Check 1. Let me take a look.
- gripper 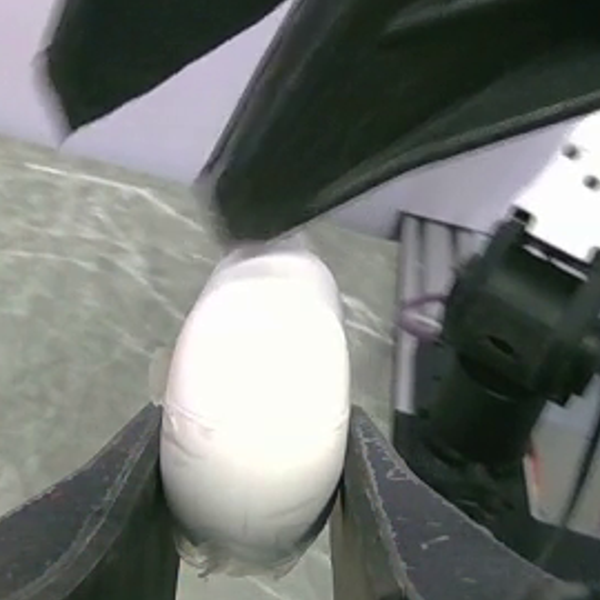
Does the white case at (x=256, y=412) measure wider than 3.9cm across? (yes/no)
No.

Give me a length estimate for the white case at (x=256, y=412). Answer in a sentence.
End to end, the white case at (x=256, y=412) spans about 4.6cm.

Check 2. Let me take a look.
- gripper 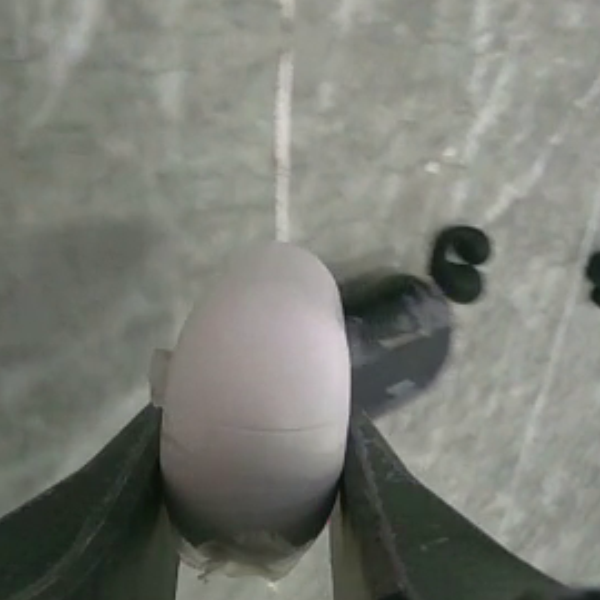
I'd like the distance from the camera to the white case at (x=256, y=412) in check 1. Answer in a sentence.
By my estimate, the white case at (x=256, y=412) in check 1 is 10.3cm from the camera.

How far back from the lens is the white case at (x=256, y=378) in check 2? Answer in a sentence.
The white case at (x=256, y=378) in check 2 appears at a camera distance of 10.4cm.

